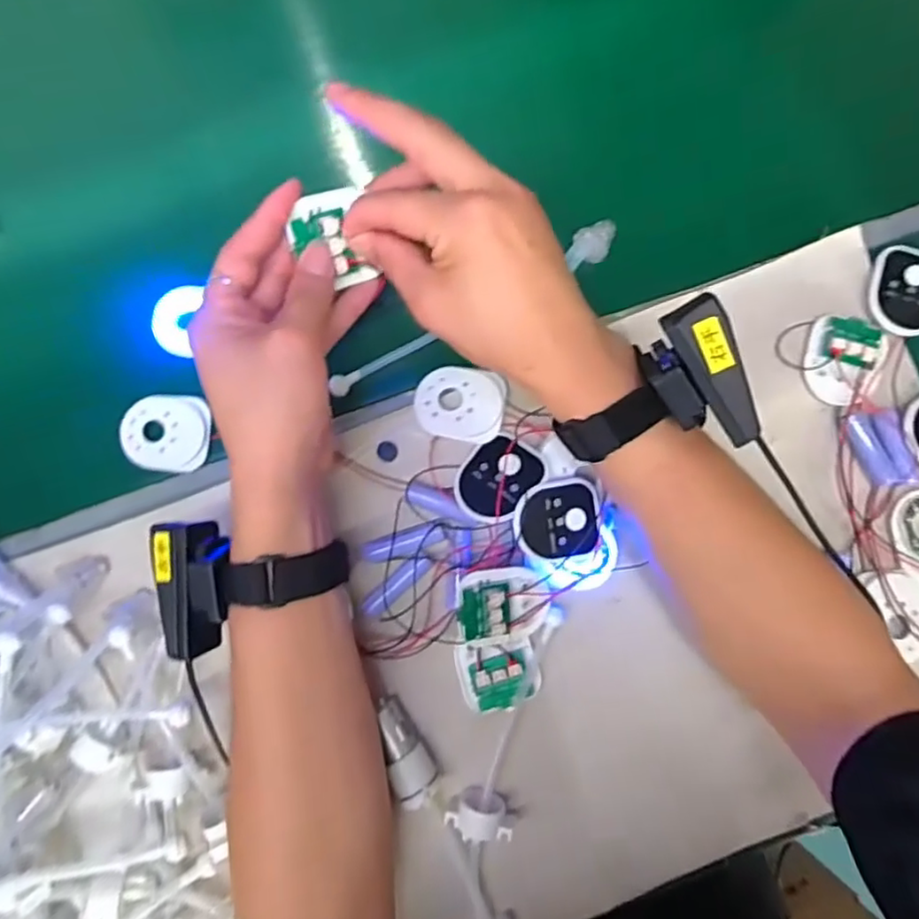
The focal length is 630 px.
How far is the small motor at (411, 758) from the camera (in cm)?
37.5
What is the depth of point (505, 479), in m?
0.385
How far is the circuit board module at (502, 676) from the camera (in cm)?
38.8
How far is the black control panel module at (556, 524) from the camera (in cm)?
38.7
